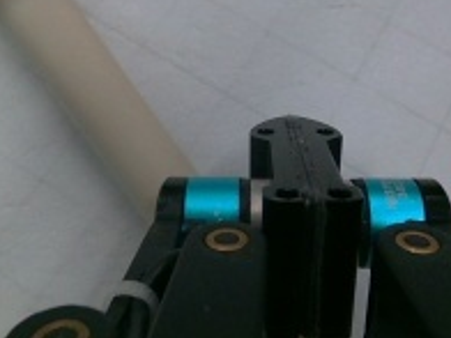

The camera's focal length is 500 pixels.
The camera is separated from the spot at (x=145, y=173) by 102 millimeters.
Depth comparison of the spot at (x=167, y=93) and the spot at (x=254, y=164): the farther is the spot at (x=167, y=93).
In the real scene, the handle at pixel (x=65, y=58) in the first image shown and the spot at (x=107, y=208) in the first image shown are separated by 37 millimeters, point to point.
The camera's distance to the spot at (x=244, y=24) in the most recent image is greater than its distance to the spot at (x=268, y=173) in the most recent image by 33 millimeters.
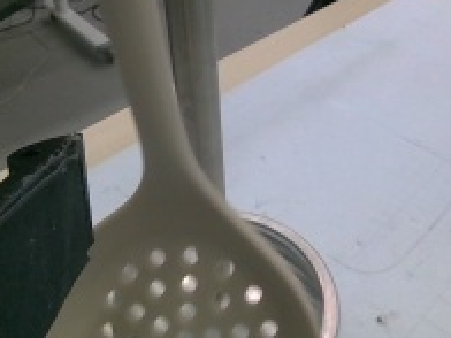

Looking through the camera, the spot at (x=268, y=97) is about 479 millimeters away.
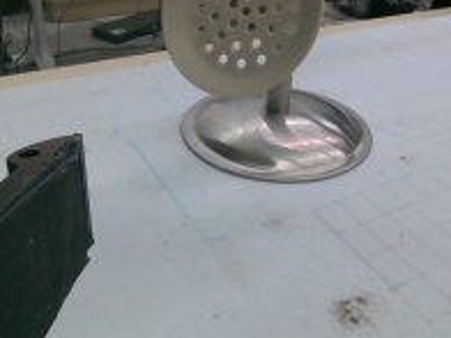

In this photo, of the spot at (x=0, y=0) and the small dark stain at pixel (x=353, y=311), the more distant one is the spot at (x=0, y=0).
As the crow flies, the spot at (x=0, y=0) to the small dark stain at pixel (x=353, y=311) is 2674 millimeters.
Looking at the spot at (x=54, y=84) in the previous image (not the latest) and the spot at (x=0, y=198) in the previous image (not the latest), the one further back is the spot at (x=54, y=84) in the previous image (not the latest).
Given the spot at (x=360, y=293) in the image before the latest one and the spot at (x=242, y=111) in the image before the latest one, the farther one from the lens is the spot at (x=242, y=111) in the image before the latest one.
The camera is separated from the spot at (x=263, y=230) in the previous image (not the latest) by 354 millimeters.
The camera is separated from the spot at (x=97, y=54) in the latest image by 2177 millimeters.
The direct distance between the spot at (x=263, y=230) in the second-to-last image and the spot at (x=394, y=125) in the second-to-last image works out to 174 millimeters.
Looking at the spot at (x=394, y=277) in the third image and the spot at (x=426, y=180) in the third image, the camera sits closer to the spot at (x=394, y=277) in the third image.
